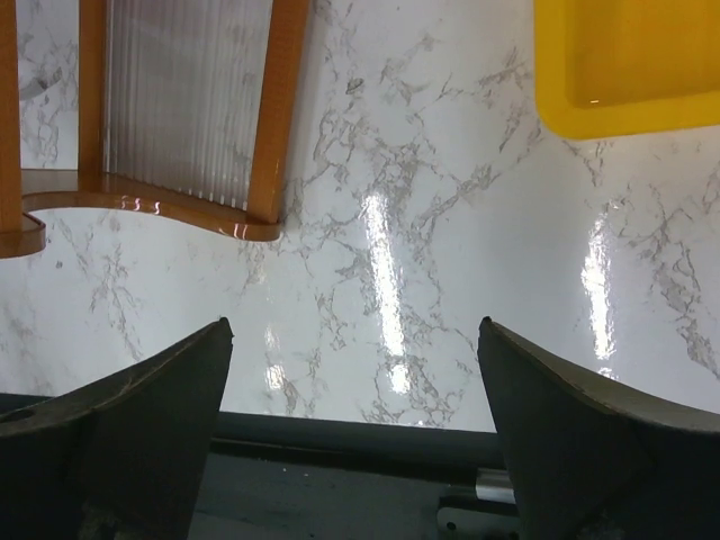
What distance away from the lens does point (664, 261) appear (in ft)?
0.744

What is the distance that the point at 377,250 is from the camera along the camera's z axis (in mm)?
289

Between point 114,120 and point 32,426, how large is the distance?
354 mm

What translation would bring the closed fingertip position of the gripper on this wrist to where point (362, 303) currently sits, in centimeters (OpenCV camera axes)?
(0.5, 0.1, 15.2)

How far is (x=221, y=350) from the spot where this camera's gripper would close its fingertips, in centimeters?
4.3

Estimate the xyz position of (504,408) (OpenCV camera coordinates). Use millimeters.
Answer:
(41, 38, 122)

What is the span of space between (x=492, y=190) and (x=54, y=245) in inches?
15.90

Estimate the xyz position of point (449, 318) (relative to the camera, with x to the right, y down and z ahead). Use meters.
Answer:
(0.058, 0.030, 0.278)

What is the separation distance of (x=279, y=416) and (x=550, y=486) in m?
0.288

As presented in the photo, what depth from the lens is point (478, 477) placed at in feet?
0.969

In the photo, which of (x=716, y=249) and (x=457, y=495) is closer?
(x=716, y=249)

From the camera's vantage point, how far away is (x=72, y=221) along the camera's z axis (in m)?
0.400

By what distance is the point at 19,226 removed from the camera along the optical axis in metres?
0.184

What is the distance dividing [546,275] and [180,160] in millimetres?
272

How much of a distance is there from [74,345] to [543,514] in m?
0.470

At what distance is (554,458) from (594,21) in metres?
0.217

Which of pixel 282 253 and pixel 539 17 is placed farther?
pixel 282 253

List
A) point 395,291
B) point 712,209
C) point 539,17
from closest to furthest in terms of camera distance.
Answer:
1. point 539,17
2. point 712,209
3. point 395,291

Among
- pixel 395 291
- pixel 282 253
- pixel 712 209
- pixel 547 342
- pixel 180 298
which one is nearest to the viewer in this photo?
pixel 712 209

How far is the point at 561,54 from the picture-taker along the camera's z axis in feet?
0.578

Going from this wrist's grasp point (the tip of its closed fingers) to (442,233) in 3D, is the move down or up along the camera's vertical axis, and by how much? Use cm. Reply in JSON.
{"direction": "up", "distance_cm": 4.4}

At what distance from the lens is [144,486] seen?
9.0cm

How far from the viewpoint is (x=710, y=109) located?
16.2 centimetres

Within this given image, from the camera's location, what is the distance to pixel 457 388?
286 mm

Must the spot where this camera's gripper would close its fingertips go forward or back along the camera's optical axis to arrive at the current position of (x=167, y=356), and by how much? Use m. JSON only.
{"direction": "back", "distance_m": 0.039}

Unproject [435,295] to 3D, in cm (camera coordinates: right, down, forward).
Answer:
(5.0, 1.5, 27.9)
